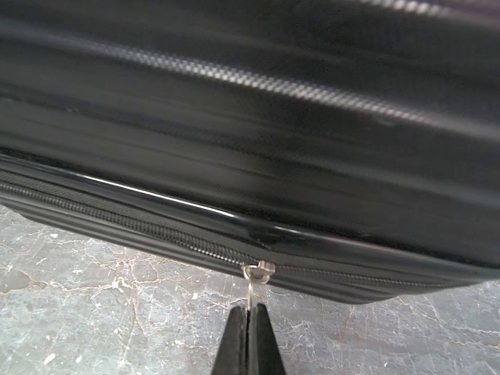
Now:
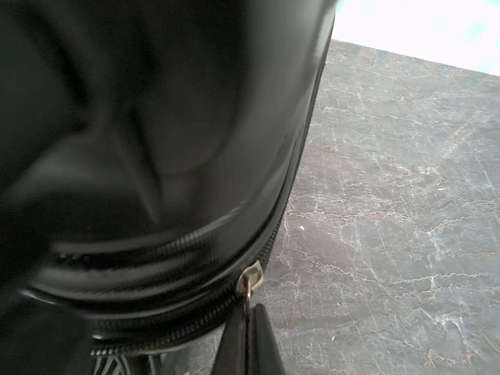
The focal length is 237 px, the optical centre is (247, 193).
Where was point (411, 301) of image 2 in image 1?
[475, 351]
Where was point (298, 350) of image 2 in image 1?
[349, 365]
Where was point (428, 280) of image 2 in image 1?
[497, 335]
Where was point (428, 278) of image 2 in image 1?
[497, 333]
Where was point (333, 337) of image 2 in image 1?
[386, 364]
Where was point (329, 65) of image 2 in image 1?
hidden
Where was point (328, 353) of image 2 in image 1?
out of view
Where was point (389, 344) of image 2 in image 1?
out of view
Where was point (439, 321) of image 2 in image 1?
out of view
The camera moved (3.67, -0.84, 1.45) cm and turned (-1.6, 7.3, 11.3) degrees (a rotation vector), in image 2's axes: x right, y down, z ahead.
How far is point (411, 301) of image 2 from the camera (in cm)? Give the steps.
Match in image 1: (475, 351)
Lens distortion: small, but non-square pixels can throw off triangulation
Estimated depth ≈ 20.3 cm
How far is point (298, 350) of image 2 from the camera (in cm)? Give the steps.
Match in image 1: (349, 365)
Lens distortion: small, but non-square pixels can throw off triangulation
Estimated depth ≈ 17.6 cm
